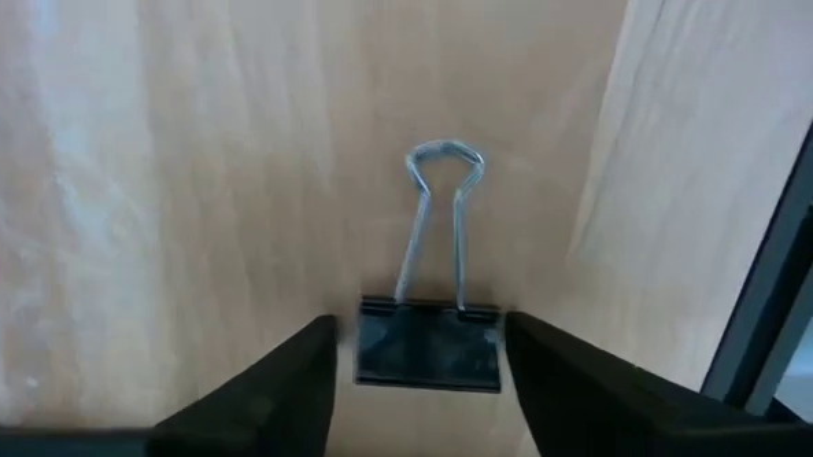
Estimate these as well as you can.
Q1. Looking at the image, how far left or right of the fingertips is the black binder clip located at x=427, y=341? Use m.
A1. From here, 0.001m to the right.

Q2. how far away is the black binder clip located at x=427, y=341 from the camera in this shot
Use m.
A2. The camera is 0.100m from the black binder clip located at x=427, y=341.

